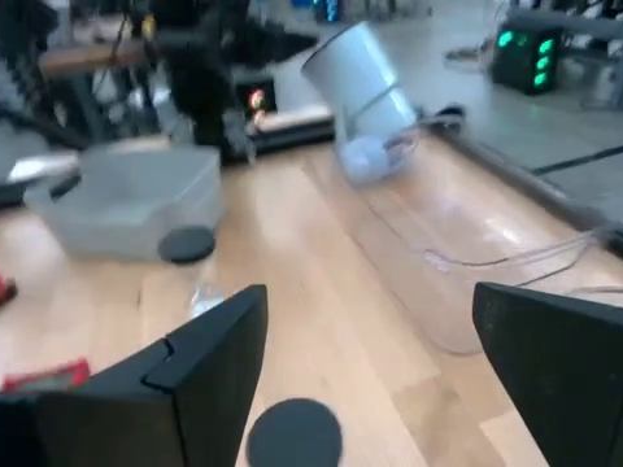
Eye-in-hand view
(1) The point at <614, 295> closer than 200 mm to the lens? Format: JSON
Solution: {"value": false}
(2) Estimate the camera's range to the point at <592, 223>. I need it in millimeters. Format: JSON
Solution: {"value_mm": 452}
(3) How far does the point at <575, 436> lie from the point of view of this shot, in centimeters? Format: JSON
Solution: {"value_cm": 6.8}
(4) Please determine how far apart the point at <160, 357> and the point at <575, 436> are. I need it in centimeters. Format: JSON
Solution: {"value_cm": 7.0}
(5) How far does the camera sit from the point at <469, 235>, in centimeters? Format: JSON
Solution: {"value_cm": 47.9}
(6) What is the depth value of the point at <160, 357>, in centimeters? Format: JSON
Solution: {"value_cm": 6.8}
